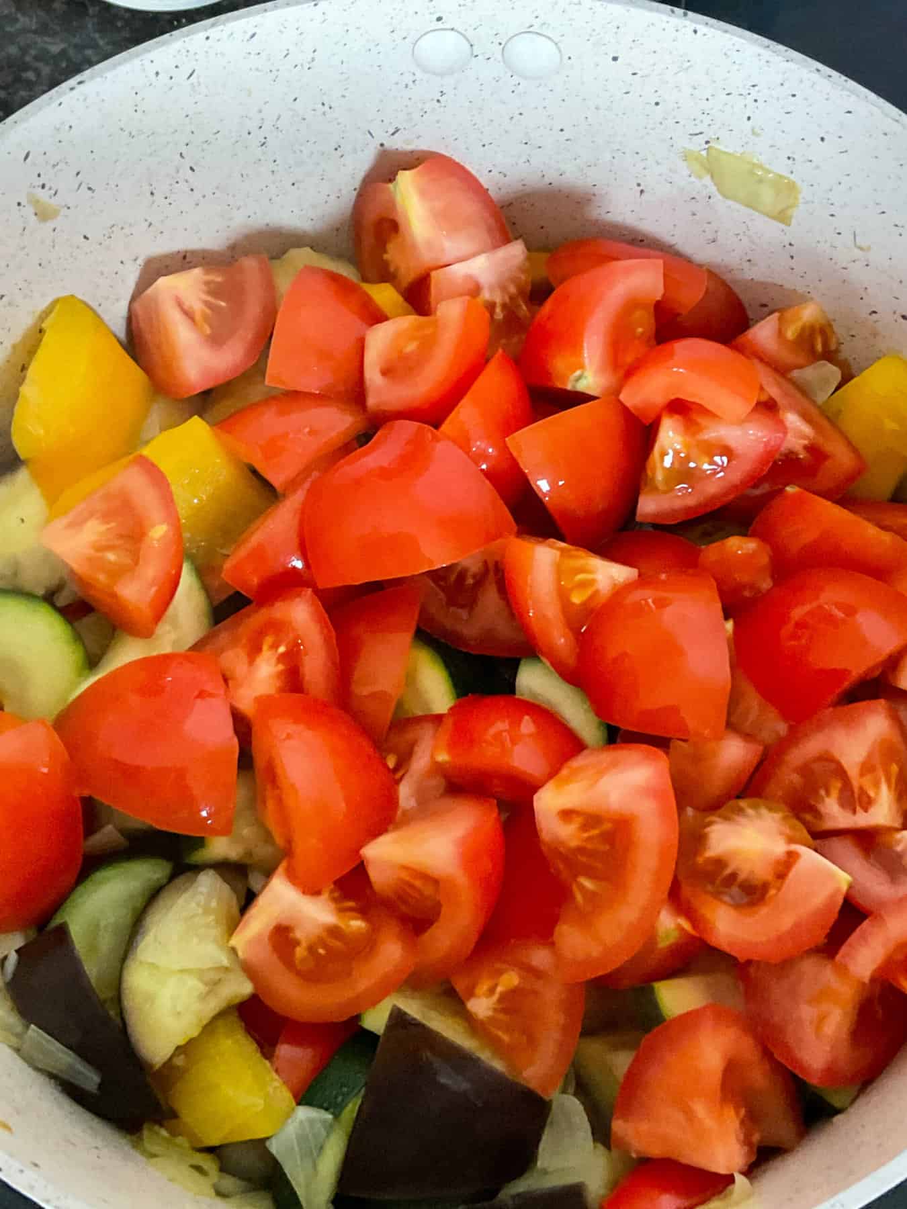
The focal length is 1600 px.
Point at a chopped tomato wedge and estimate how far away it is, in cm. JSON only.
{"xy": [607, 852], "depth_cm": 33.4}
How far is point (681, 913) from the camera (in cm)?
34.1
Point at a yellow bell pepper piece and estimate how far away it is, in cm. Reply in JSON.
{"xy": [78, 399], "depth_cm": 37.7}
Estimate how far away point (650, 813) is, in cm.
32.9
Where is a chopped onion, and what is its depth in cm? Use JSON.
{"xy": [57, 1059], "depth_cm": 33.1}
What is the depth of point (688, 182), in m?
0.40
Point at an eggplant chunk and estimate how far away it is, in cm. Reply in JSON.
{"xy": [437, 1121], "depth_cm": 32.2}
